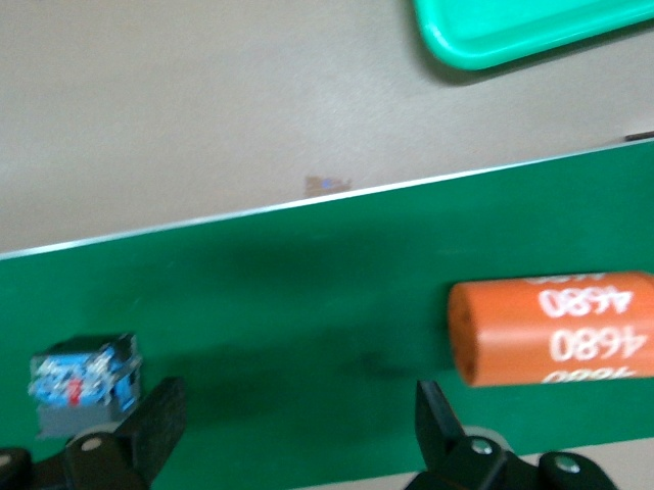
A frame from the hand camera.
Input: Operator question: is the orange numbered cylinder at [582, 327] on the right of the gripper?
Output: yes
